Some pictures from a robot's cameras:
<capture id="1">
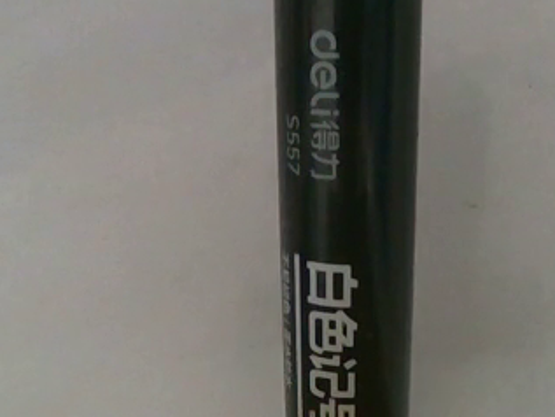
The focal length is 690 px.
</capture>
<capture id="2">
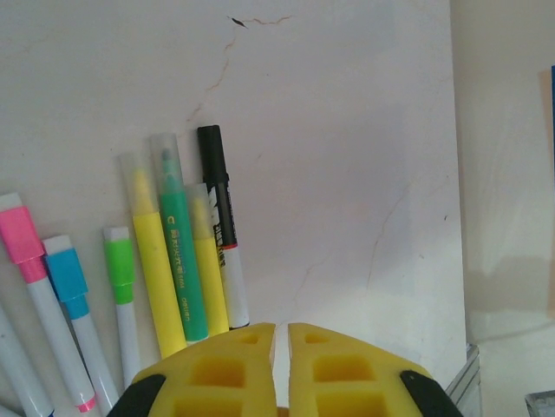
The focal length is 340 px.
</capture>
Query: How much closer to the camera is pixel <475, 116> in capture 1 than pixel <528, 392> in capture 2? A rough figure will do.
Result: 20 in
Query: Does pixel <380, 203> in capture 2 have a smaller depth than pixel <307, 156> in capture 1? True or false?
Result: false
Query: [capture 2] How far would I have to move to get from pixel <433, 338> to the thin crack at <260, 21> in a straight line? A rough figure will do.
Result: 19 in
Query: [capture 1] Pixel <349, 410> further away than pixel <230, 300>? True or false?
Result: false
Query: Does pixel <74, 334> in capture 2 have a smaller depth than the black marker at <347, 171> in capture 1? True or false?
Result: false
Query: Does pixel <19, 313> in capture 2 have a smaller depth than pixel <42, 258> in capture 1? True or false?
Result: false
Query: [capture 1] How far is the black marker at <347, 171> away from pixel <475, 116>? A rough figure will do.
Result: 2 in
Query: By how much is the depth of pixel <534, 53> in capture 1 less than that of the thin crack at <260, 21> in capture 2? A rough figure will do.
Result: 7 in
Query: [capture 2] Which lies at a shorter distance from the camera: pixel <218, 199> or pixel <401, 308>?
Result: pixel <218, 199>
